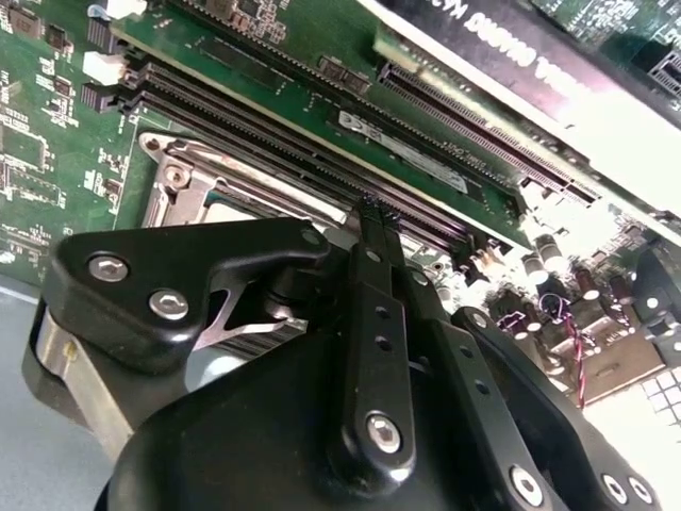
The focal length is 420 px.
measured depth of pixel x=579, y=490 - 7.6 cm.
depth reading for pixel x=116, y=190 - 17.1 cm.
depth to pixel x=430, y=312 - 10.7 cm.
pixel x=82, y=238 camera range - 7.4 cm.
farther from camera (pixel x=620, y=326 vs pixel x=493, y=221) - Pixel x=620, y=326.
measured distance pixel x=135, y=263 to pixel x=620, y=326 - 19.2 cm.
